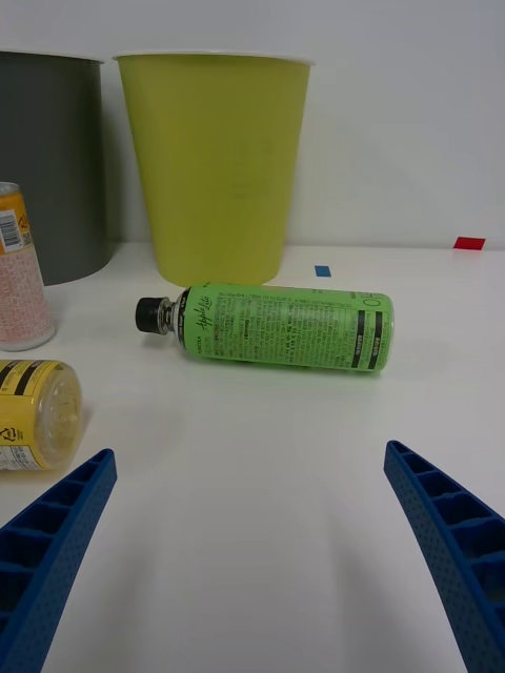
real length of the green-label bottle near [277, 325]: 206 millimeters.
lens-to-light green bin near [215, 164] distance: 397 millimeters.
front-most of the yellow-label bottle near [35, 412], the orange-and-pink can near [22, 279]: The yellow-label bottle.
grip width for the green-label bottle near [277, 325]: 62 millimeters.
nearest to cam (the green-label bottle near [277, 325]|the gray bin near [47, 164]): The green-label bottle.
